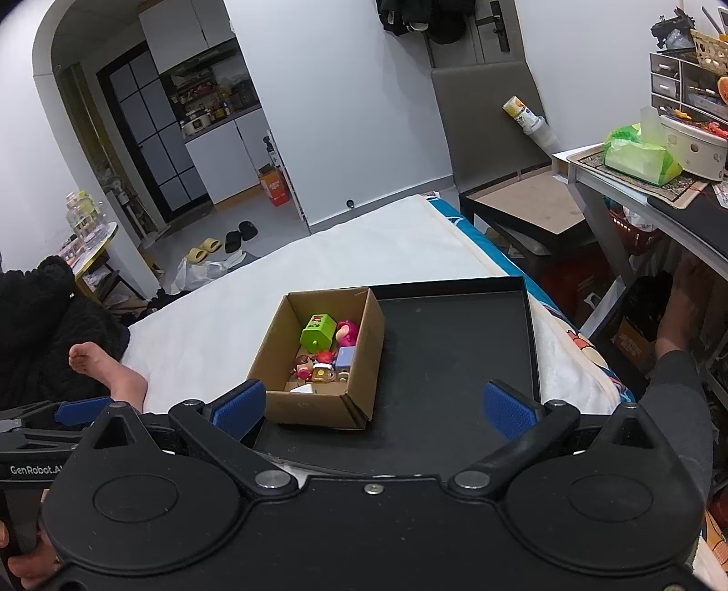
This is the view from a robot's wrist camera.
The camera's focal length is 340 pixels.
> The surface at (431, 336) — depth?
21.0 inches
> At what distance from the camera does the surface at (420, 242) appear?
29.0 inches
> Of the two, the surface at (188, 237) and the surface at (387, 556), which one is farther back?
the surface at (188, 237)
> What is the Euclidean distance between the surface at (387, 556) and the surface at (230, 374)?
25.0 inches
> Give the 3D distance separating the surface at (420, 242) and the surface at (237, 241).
64.2 inches
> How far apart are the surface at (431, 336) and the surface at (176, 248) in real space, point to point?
101.5 inches
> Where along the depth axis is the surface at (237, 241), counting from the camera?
79.5 inches
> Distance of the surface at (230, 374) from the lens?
23.6 inches
